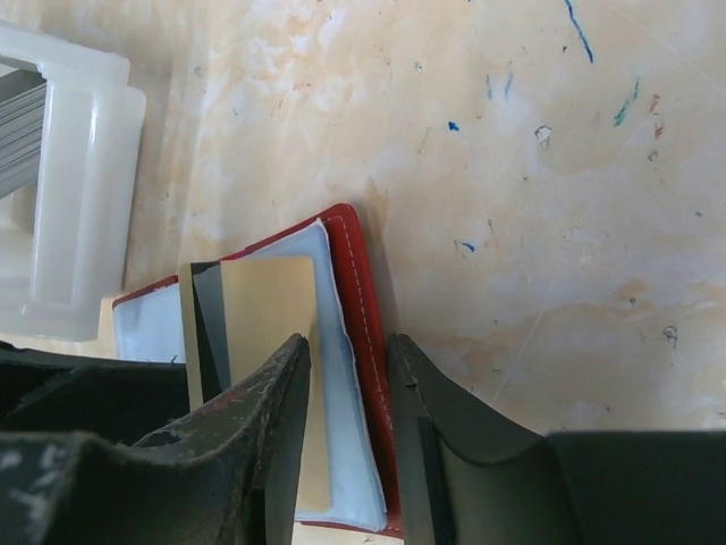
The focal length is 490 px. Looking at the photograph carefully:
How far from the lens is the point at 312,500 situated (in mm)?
162

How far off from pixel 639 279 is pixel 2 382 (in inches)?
7.42

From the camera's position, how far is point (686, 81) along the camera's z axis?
10.7 cm

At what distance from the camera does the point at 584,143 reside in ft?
0.392

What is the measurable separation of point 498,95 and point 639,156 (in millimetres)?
39

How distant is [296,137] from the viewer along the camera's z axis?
0.574ft

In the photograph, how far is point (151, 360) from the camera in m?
0.215

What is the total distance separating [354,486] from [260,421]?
0.083m

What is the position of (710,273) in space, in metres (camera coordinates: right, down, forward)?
(0.076, 0.000, 0.106)

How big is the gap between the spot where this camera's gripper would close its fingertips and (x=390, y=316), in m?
0.016

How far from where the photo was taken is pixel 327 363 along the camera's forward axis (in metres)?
0.157

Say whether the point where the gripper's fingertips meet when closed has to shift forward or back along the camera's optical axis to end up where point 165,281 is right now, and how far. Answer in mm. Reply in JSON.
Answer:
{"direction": "forward", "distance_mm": 67}

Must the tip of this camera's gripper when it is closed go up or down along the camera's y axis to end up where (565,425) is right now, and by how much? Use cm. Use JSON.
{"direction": "down", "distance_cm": 1.8}

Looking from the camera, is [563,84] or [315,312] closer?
[563,84]

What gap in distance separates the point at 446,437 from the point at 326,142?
0.392 ft

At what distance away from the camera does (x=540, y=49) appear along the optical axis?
4.91 inches

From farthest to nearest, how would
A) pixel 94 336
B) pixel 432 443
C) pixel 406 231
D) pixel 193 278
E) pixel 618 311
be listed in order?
pixel 94 336, pixel 193 278, pixel 406 231, pixel 618 311, pixel 432 443

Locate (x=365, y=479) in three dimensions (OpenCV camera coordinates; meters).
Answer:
(0.001, 0.065, 0.152)

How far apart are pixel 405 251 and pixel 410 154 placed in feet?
0.096

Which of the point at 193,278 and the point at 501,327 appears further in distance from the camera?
the point at 193,278

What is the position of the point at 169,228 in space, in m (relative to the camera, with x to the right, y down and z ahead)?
(-0.088, -0.020, 0.223)

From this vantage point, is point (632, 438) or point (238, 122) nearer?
point (632, 438)

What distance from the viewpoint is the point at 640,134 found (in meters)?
0.113

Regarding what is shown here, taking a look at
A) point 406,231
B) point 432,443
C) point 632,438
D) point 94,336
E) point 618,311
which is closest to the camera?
point 632,438

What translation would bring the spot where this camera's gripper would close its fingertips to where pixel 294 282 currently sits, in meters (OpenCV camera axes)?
(-0.018, -0.018, 0.011)

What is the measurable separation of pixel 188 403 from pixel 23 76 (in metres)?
0.216

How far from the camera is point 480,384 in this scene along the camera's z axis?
138 mm
